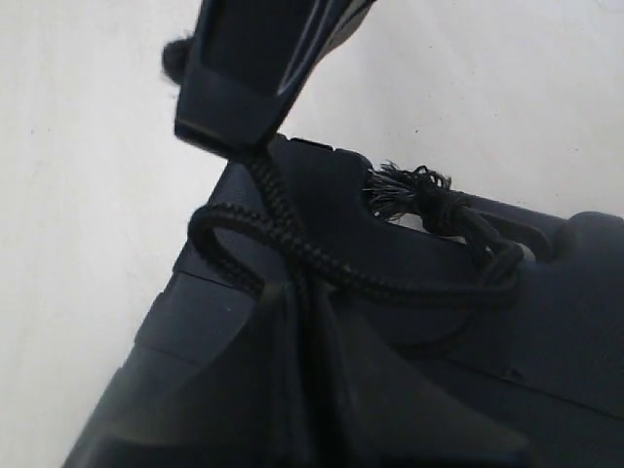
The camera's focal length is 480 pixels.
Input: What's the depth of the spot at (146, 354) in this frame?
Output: about 0.221 m
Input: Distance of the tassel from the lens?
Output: about 0.269 m
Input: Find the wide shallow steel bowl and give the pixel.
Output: not in view
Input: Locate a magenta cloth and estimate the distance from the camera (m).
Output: not in view
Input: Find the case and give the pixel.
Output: (585, 323)
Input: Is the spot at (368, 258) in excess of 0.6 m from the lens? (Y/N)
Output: N
